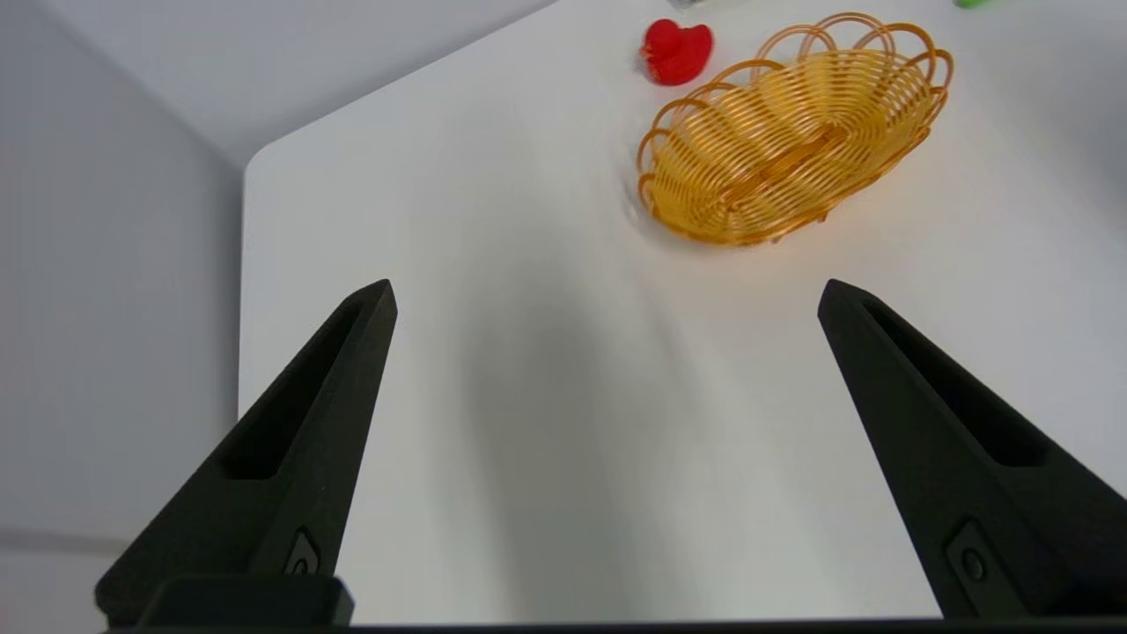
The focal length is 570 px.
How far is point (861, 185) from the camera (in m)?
0.310
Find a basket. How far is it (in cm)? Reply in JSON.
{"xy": [791, 132], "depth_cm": 35.2}
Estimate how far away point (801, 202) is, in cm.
32.8
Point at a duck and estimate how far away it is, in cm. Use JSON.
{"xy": [675, 51], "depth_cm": 39.9}
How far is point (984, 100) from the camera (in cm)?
34.0
